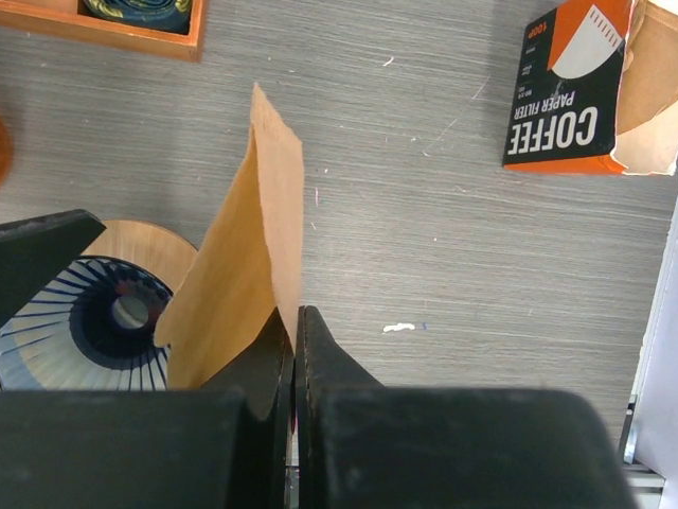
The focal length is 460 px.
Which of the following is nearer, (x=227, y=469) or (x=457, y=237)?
(x=227, y=469)

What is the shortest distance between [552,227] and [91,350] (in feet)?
1.405

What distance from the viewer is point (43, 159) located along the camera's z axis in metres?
0.365

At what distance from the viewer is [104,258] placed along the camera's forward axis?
24.6cm

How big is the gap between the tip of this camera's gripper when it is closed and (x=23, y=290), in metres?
0.107

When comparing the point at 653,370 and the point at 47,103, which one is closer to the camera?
the point at 47,103

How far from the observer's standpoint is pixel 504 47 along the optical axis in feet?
1.442

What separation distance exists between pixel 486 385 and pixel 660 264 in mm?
227

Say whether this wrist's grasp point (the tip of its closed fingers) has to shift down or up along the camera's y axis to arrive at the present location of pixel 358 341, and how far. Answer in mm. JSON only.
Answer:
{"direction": "down", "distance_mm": 65}

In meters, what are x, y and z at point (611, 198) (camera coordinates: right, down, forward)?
(0.276, -0.056, 0.486)

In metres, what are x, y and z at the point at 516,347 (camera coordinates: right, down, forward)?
(0.182, 0.096, 0.487)

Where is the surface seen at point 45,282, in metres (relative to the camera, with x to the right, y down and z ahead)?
(-0.116, 0.011, 0.171)

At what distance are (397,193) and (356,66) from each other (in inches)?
4.72

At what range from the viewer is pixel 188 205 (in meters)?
0.396

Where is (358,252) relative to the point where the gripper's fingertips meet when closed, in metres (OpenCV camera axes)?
(0.032, -0.021, 0.287)

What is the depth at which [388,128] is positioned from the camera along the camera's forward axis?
426 mm

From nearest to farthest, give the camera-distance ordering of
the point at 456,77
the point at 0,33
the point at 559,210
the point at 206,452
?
the point at 206,452 < the point at 0,33 < the point at 456,77 < the point at 559,210

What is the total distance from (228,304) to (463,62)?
0.376 meters

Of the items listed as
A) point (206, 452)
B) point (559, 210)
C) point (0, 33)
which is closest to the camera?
point (206, 452)

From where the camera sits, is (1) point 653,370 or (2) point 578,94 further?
(1) point 653,370

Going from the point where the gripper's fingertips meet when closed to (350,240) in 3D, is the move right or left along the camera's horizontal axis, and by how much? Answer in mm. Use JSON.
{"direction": "right", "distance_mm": 24}

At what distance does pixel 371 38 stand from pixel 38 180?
31.3 cm

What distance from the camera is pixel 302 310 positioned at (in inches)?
5.38

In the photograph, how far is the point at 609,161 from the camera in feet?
1.102

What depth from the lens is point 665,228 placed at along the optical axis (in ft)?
1.658

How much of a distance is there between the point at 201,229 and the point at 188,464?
38.9cm

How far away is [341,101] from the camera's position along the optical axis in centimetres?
41.3
